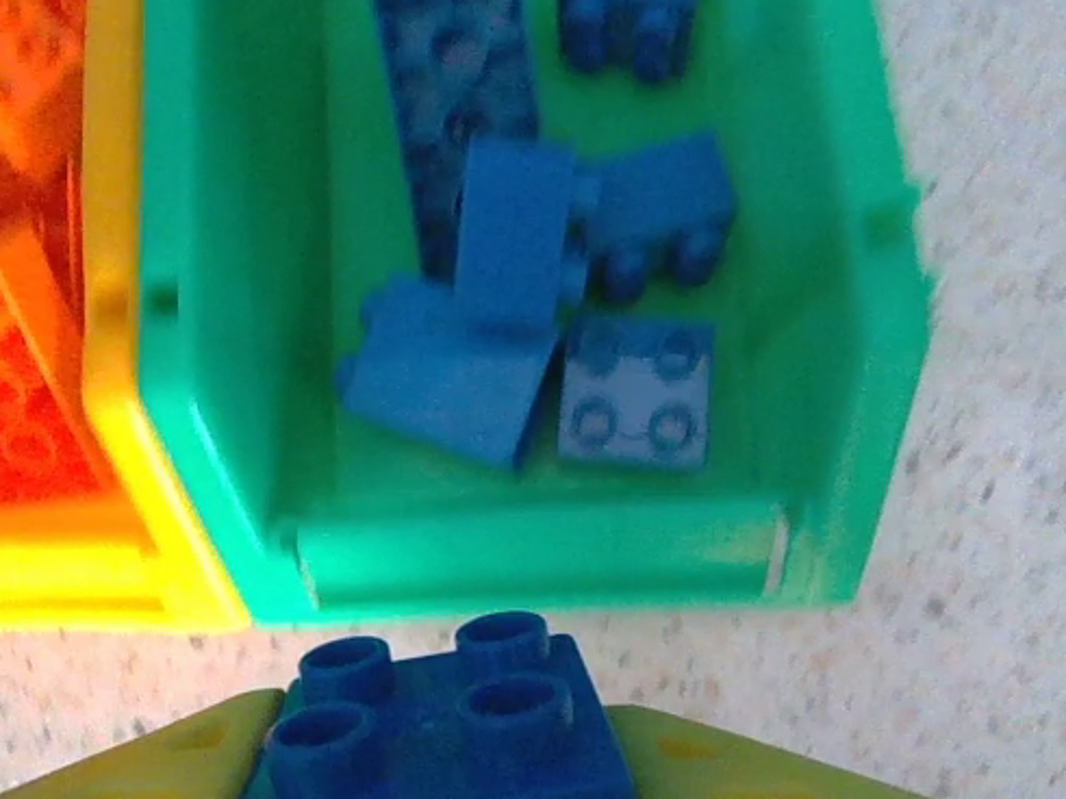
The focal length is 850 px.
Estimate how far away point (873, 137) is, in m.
0.12
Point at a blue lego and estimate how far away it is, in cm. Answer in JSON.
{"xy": [437, 797], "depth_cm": 6.5}
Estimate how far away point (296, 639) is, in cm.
20.9
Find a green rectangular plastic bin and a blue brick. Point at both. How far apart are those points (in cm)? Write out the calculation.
Green rectangular plastic bin: pixel (272, 205), depth ≈ 17.7 cm
Blue brick: pixel (635, 407), depth ≈ 17.9 cm
Difference across the image ≈ 8.7 cm
Depth difference = 17.9 - 17.7 = 0.2 cm
Total distance = √(difference across the image² + depth difference²) = √(8.7² + 0.2²) = 8.7 cm
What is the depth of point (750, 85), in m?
0.16
